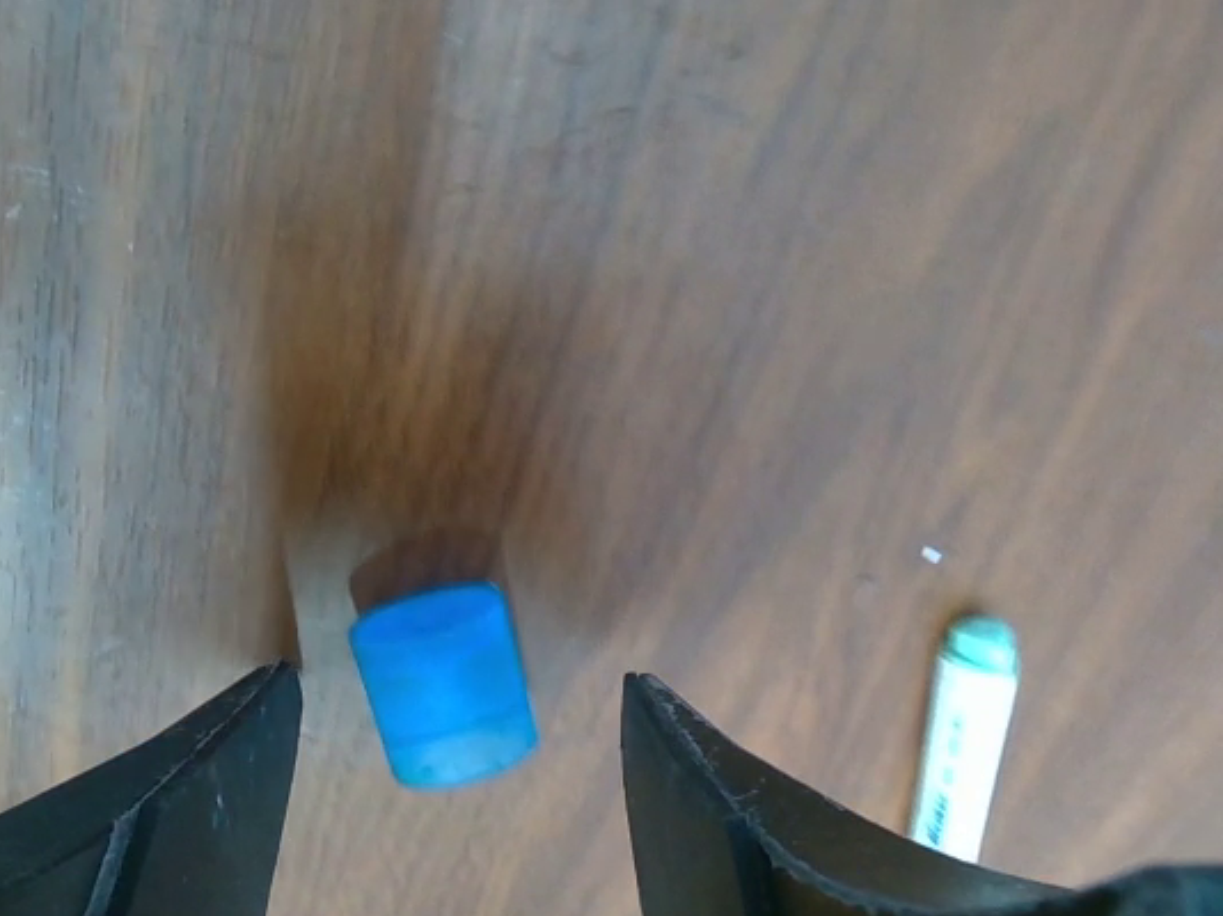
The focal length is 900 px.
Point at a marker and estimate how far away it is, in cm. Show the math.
Location: (976, 676)
Endpoints: (929, 730), (1003, 742)
Size in pixels = √((1003 − 929)² + (742 − 730)²) = 75 px
Physical size ≈ 1.5 cm
Distance = focal length × physical size ÷ size in pixels = 900 × 1.5 ÷ 75 = 18.0 cm
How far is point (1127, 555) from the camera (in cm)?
17.6
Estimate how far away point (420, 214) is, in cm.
12.4
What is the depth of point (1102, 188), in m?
0.140
